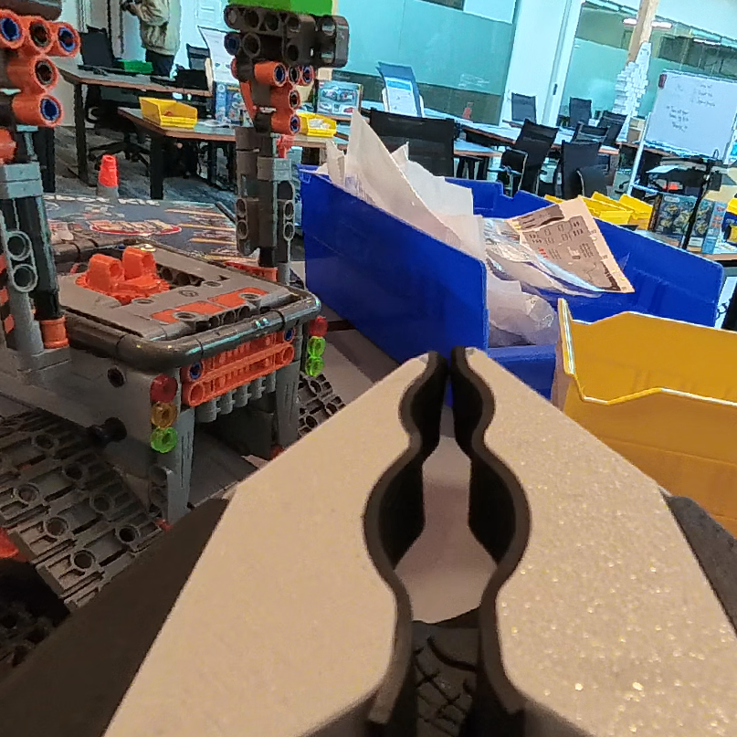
<question>Between the surface at (541, 132) and the surface at (78, 647), which is further from where the shot was taken?</question>
<answer>The surface at (541, 132)</answer>
<question>The surface at (668, 537) and the surface at (541, 132): distance? [centimeters] A rough figure will do.</question>
<answer>525 centimetres</answer>
<question>the depth at the surface at (578, 146)? [centimeters] A rough figure will do.</question>
<answer>378 centimetres</answer>
